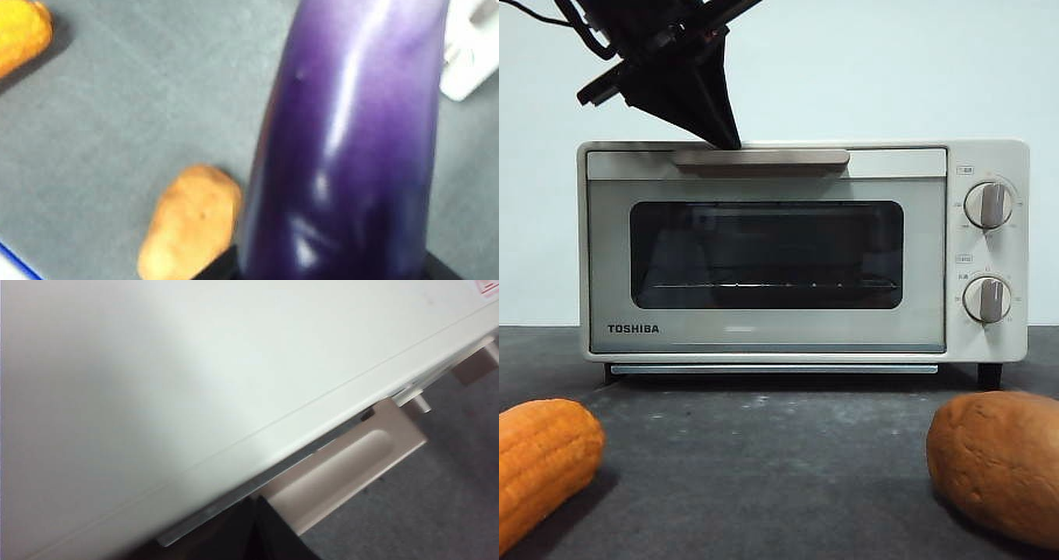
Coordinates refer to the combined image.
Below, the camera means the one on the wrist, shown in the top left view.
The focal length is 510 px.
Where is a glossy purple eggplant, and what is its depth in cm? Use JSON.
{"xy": [346, 184], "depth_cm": 8.4}
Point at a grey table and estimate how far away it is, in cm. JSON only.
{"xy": [143, 70], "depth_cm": 41.6}
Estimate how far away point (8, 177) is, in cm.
37.3
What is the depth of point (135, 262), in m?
0.370
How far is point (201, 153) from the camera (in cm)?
40.4
